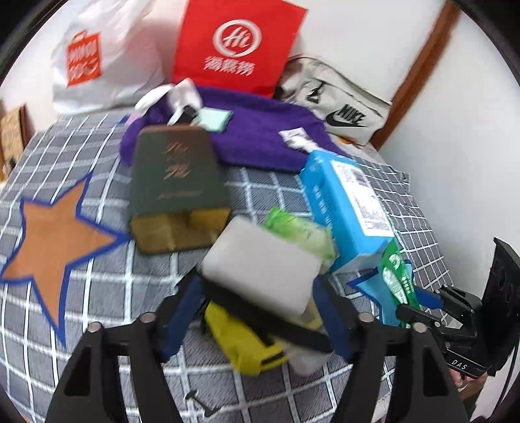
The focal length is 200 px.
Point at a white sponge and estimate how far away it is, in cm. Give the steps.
Pixel: (266, 269)
Edge pixels: (246, 299), (278, 238)
Span in the image = √((278 - 246)² + (299 - 238)²) = 69 px
True span ≈ 5.1 cm
Depth = focal length · true span / span in the image = 200 · 5.1 / 69 = 14.8 cm
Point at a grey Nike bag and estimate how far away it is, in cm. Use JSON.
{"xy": [351, 112], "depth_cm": 40.7}
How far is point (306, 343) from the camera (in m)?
0.133
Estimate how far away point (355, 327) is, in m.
0.071
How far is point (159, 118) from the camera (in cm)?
23.5
